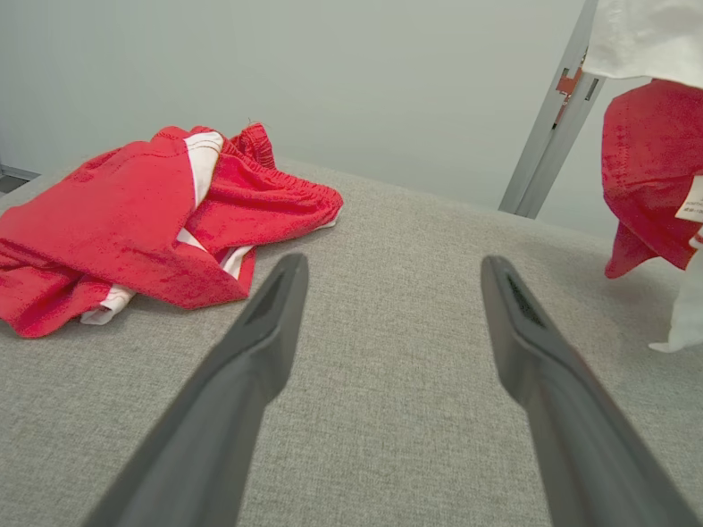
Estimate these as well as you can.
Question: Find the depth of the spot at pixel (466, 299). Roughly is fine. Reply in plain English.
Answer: Looks like 31 centimeters.

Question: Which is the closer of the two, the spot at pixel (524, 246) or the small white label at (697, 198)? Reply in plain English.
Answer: The small white label at (697, 198), it seems.

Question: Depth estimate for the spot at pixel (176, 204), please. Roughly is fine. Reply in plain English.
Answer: Roughly 26 centimeters from the viewpoint.

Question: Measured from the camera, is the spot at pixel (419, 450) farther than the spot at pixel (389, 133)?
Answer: nope

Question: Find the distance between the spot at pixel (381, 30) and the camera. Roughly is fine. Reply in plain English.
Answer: 64 centimeters or so.

